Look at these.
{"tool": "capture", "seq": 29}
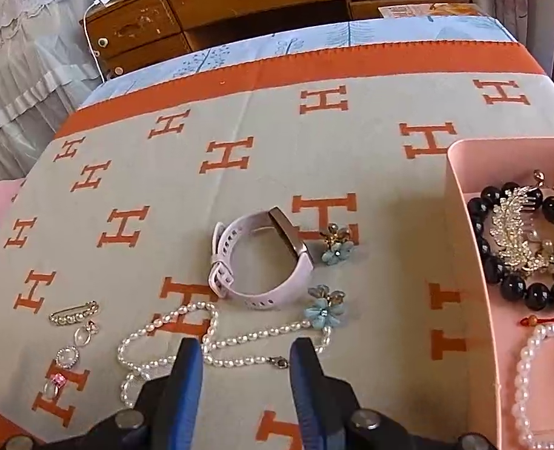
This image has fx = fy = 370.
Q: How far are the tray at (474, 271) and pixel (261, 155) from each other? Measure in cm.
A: 20.4 centimetres
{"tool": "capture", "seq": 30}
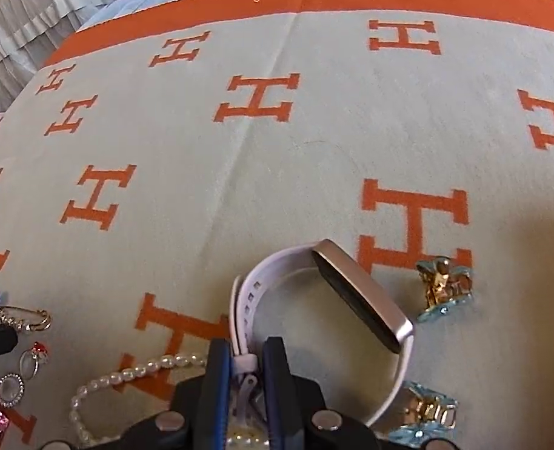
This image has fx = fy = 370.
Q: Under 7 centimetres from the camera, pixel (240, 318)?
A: nope
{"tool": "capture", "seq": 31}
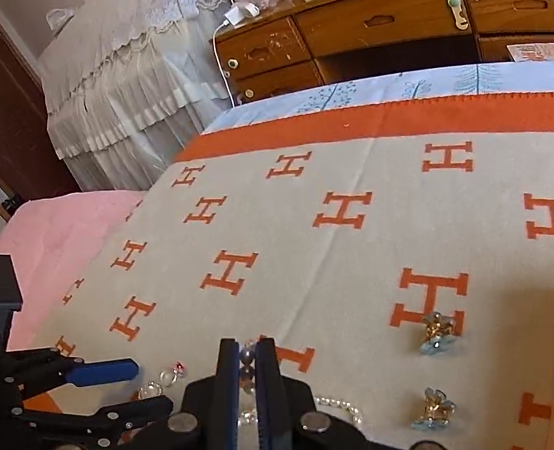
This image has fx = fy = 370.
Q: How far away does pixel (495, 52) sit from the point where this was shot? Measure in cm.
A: 74.8 centimetres
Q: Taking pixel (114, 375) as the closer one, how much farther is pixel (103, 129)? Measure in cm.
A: 139.8 centimetres
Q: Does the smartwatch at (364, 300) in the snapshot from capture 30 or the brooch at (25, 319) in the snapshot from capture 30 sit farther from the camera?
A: the brooch
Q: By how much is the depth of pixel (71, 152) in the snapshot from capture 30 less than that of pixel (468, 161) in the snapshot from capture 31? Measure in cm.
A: 4.8 centimetres
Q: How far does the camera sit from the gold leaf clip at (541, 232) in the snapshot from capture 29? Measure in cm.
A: 18.8 centimetres
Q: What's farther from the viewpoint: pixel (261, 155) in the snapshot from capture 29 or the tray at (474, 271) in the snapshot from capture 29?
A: pixel (261, 155) in the snapshot from capture 29
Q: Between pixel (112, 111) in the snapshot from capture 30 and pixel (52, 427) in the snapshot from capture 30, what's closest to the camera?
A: pixel (52, 427) in the snapshot from capture 30
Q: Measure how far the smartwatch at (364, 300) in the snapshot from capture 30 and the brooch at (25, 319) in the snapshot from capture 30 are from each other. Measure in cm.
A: 17.6 centimetres
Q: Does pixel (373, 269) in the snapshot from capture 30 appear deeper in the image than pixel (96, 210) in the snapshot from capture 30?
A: nope
